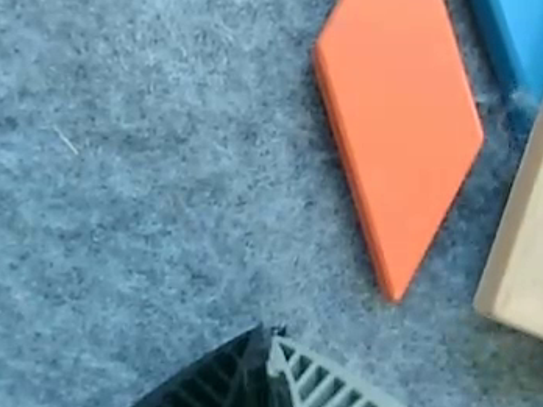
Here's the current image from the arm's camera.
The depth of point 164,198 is 131 mm.
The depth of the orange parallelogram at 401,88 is 127 mm.
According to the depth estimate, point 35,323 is 128 mm from the camera.
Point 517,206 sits 123 mm from the camera.
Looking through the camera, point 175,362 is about 129 mm away.
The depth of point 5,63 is 132 mm.
